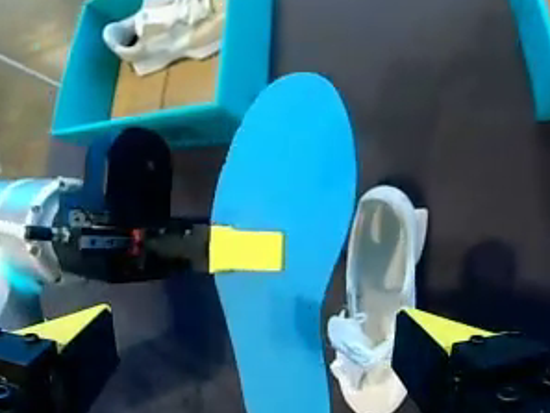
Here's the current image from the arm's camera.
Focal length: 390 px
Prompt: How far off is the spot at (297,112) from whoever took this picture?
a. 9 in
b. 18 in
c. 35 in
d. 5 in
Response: a

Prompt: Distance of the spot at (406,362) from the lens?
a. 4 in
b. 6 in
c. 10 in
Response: a

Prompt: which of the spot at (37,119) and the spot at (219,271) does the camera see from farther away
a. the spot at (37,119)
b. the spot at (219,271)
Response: a

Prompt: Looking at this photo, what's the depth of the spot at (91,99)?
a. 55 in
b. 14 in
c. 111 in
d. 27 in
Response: d

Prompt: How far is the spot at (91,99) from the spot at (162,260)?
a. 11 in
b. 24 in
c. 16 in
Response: b

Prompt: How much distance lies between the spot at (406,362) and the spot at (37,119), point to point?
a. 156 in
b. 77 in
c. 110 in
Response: c

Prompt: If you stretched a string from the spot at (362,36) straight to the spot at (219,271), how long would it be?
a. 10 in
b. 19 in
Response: b

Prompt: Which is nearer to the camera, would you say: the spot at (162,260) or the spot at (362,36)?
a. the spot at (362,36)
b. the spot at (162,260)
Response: b

